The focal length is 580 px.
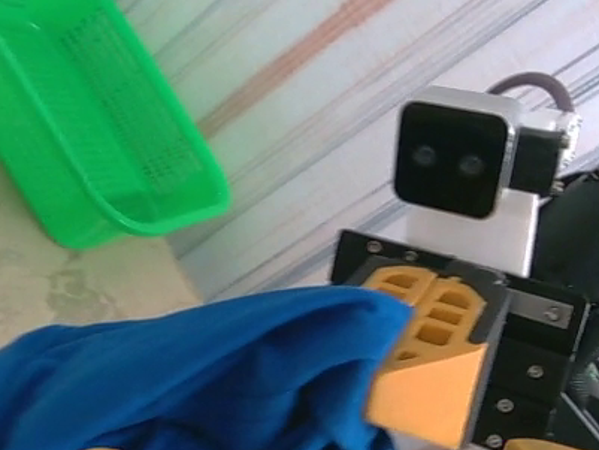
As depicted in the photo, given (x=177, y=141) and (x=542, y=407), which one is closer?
(x=542, y=407)

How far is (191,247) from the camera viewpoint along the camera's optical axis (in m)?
0.811

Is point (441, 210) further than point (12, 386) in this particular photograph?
Yes

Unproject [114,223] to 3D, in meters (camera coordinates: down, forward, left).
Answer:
(-0.001, 0.526, 0.167)

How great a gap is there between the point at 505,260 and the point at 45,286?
0.443m

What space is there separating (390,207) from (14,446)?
60.6 cm

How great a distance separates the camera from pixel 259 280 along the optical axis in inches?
31.00

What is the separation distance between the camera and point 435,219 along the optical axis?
0.237m

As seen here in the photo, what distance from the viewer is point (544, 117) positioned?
21.2 cm

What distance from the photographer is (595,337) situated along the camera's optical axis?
0.285m

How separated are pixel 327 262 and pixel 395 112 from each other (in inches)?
8.07

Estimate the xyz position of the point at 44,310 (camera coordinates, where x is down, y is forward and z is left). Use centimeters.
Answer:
(7.7, 52.1, 23.0)

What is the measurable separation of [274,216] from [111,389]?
2.035 feet

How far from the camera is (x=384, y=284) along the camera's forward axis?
20.1 cm

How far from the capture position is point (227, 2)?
75.4 cm

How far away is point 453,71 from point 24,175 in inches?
18.76

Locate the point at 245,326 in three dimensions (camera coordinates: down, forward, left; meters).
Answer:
(0.027, 0.154, 0.014)

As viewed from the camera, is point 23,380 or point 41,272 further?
point 41,272

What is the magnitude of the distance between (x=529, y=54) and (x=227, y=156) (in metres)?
0.386

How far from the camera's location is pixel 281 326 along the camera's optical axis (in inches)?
6.29

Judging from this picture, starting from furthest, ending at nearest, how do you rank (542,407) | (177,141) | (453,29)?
(177,141) → (453,29) → (542,407)

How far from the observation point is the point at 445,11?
0.677 meters

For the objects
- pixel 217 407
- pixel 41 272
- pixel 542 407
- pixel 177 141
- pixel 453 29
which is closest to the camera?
pixel 217 407
